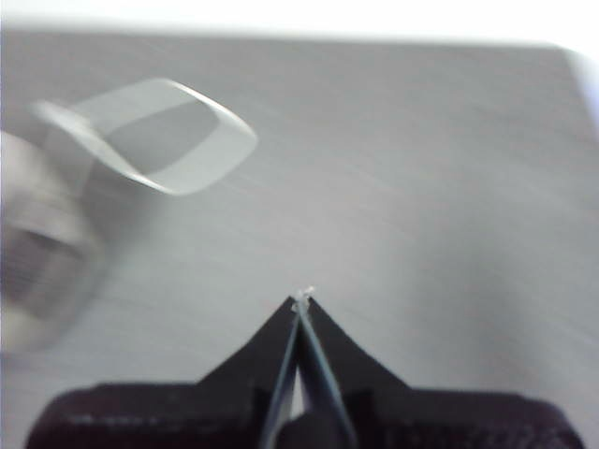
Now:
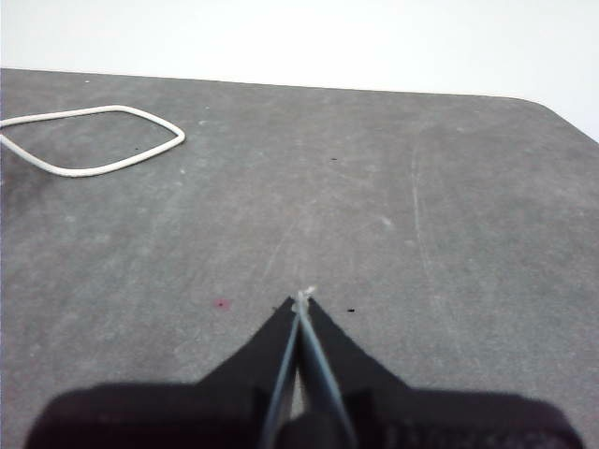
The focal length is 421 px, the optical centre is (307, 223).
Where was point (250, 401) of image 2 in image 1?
on the gripper
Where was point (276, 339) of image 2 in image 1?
on the gripper
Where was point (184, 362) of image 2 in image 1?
hidden
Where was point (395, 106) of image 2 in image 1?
[438, 68]
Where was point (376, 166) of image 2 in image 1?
[409, 168]
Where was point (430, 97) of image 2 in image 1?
[476, 51]
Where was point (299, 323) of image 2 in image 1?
on the gripper
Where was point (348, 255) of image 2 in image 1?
[377, 275]
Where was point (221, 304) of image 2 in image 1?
hidden
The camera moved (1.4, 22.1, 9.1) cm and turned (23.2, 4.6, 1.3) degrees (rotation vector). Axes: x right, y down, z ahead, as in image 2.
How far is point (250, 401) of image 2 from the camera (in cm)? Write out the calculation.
Match in image 1: it moves with the camera, so can't triangulate
Depth by eye: about 5.6 cm
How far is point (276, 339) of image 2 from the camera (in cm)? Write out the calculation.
Match in image 1: it moves with the camera, so can't triangulate
Depth by eye: about 9.8 cm
